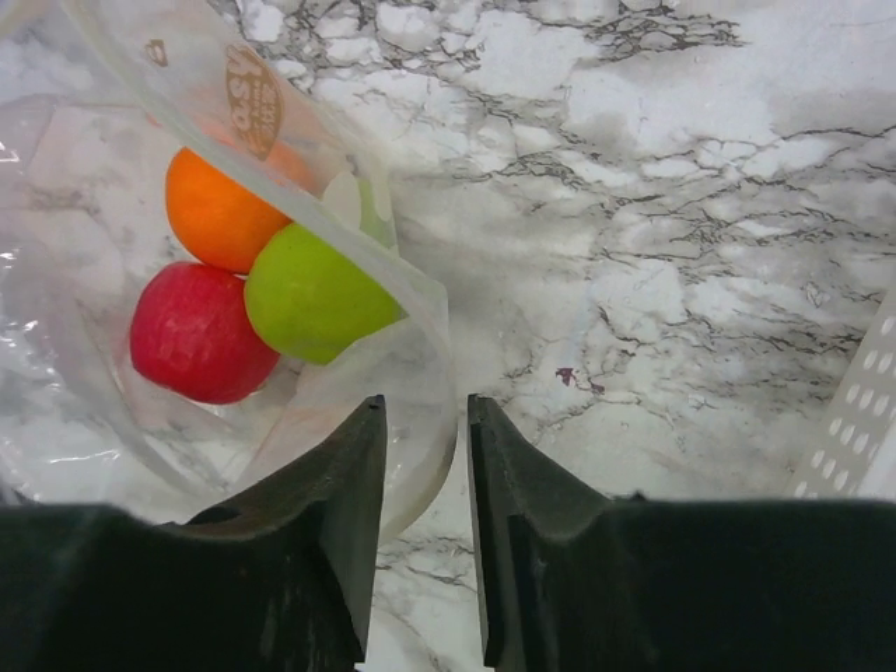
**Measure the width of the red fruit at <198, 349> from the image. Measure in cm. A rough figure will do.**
7 cm.

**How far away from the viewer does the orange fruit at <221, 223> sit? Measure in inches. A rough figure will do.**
10 in.

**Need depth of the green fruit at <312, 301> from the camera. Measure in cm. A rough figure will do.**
22 cm.

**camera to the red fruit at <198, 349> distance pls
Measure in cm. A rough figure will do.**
26 cm.

